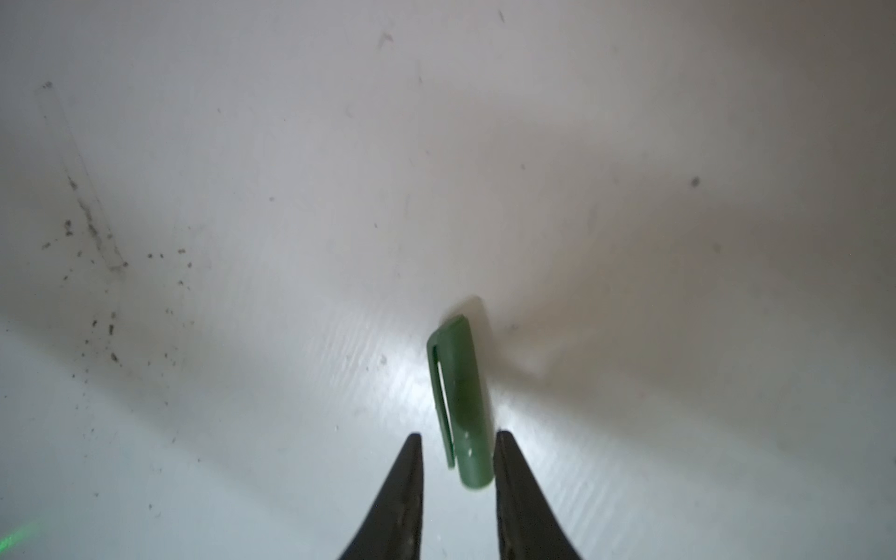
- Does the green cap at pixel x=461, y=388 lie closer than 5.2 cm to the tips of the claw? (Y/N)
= Y
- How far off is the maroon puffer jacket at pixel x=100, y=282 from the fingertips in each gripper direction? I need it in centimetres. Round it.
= not visible
